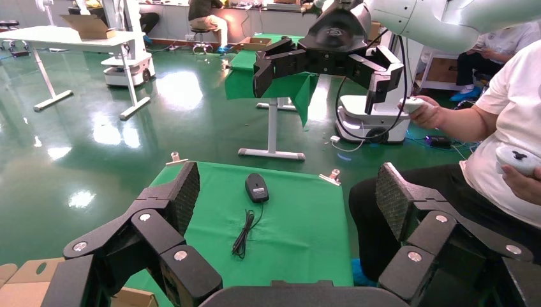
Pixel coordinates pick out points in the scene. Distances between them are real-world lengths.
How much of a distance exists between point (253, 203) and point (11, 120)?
9.216ft

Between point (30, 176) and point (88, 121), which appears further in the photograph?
point (88, 121)

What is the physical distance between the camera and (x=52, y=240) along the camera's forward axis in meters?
1.44

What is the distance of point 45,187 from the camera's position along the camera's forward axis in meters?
1.76

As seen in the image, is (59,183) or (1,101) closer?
(59,183)

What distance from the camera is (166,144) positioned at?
2.25m

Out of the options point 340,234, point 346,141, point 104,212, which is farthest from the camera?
point 346,141

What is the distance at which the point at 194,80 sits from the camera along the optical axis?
343.5 cm

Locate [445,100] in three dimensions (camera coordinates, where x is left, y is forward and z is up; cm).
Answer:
(-198.1, 313.0, 63.7)

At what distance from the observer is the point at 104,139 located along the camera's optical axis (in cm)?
226.1

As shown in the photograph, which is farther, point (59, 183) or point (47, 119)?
point (47, 119)

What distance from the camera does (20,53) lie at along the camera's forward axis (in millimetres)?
3901

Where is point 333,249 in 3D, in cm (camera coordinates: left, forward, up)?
(-14.6, 65.0, -21.7)

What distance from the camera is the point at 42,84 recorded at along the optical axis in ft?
10.16

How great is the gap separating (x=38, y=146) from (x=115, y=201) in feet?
3.29

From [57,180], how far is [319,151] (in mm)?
1866

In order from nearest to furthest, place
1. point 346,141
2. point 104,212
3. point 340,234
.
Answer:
point 340,234 < point 104,212 < point 346,141

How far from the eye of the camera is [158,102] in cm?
288.8

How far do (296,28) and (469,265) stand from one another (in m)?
5.05

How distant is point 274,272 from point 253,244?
86 millimetres

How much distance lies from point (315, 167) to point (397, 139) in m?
0.85

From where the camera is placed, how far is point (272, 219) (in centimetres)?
72.4

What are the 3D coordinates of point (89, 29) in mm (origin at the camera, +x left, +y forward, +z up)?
(1423, 2153, 1000)
